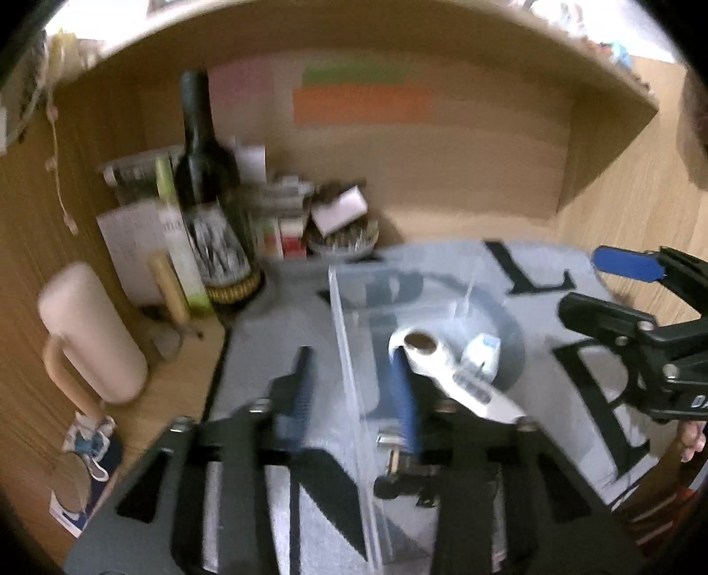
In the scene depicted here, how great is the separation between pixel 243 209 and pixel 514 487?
28.8 cm

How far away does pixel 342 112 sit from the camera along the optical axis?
344 millimetres

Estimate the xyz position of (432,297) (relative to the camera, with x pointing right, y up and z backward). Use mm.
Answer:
(87, -12, -299)

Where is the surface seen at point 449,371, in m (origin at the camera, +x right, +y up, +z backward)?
(0.082, -0.074, -0.216)

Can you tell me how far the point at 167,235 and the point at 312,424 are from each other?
25.8 centimetres

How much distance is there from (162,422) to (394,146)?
481mm

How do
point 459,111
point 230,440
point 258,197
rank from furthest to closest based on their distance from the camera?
point 459,111 → point 258,197 → point 230,440

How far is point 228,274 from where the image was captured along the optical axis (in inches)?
10.36

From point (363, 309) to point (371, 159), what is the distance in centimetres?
24.6

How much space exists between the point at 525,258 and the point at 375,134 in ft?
1.07

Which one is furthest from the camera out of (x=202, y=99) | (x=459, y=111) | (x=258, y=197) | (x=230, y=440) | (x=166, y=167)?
(x=459, y=111)

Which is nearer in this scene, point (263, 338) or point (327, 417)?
point (327, 417)

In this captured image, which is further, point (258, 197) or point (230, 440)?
point (258, 197)

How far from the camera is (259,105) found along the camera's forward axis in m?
0.32

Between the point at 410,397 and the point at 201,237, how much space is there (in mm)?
238

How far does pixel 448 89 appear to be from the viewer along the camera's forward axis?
327 millimetres

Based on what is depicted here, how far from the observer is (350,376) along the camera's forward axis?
0.547 ft

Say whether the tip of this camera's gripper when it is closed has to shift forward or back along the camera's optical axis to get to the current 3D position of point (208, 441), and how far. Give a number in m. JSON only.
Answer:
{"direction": "back", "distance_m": 0.066}

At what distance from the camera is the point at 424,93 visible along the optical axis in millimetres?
332

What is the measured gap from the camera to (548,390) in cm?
21.5

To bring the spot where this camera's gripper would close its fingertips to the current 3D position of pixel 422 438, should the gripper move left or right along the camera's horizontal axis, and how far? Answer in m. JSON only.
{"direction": "right", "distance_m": 0.021}

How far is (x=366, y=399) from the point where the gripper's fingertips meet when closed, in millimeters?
119

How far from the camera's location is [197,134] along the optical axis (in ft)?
0.63

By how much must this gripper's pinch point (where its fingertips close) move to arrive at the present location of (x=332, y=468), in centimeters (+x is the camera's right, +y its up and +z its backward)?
(-1.6, -10.5, -4.4)

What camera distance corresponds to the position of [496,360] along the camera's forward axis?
0.21 m

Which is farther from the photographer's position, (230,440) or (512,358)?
(512,358)

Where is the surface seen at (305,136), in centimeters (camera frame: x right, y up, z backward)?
(-7.5, 22.7, -36.2)
